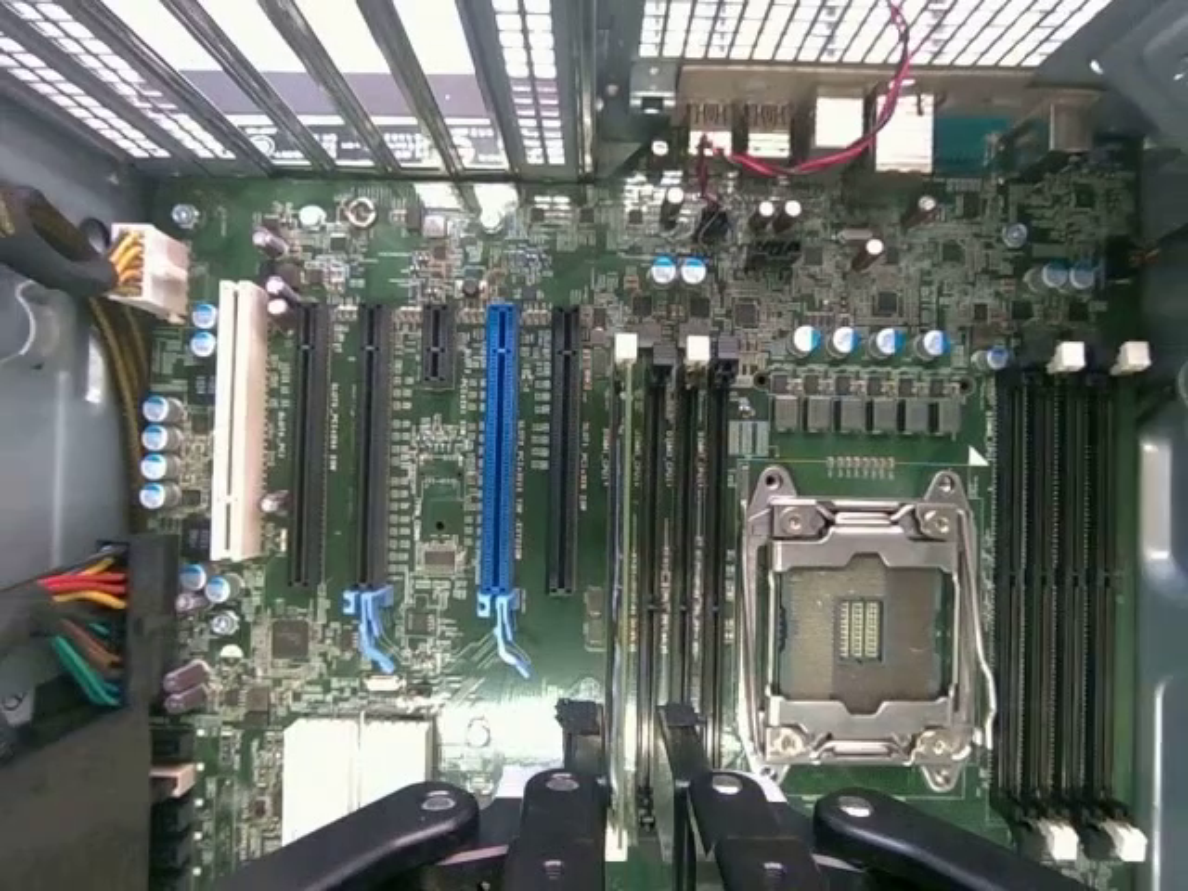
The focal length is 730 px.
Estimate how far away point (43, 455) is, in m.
0.203
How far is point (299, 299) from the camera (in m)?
0.234
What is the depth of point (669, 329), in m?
0.238
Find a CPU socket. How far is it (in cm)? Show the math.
Position in the image: (864, 669)
Edges: (862, 763), (870, 499)
Apparent size = √((870 - 862)² + (763 - 499)²) = 264 px
Actual size ≈ 8.4 cm
Depth = focal length · actual size / apparent size = 730 · 8.4 / 264 = 23.2 cm
